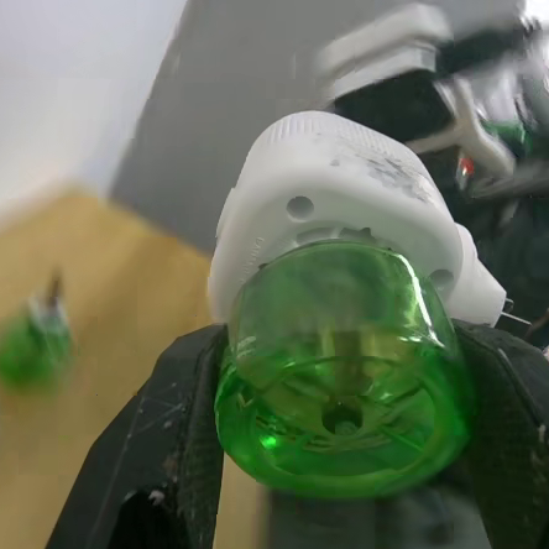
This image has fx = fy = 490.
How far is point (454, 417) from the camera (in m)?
0.077
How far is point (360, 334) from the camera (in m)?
0.073
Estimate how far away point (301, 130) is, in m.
0.115
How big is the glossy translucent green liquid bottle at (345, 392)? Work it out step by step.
Actual size ~ 4.6 cm
Edge pixels: (329, 496), (369, 245)
Size in the image = sqrt((369 - 329)**2 + (496 - 245)**2) = 254 px
